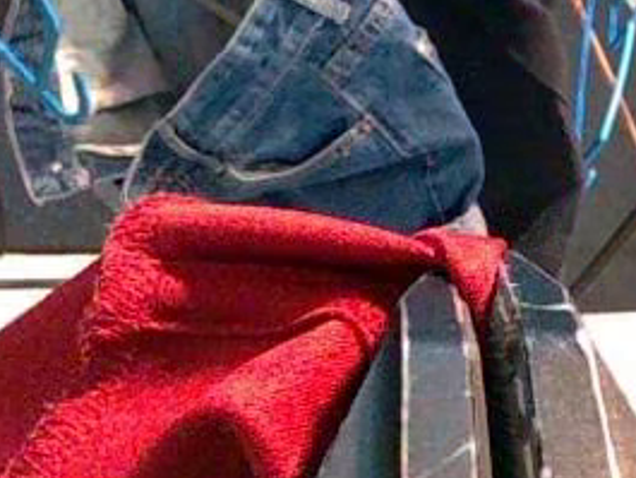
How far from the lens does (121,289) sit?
0.11 metres

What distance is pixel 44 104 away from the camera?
25.80 inches

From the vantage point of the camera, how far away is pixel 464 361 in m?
0.08

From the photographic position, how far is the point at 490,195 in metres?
0.66

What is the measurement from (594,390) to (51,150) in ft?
2.05

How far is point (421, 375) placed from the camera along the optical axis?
0.08 metres

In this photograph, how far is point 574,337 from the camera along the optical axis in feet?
0.29

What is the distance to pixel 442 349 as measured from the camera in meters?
0.09

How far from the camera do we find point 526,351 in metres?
0.09

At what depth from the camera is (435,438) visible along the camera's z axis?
76mm

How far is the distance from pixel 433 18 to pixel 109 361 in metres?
0.57

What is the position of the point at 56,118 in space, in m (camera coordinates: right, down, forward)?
(-0.172, -0.081, 0.666)

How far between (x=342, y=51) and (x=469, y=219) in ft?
0.47

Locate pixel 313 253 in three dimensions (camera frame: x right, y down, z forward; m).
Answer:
(0.000, 0.001, 0.105)

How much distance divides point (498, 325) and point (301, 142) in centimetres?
53.9

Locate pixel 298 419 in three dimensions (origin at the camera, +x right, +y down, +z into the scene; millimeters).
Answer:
(-2, 16, 92)

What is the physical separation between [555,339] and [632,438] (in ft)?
0.04
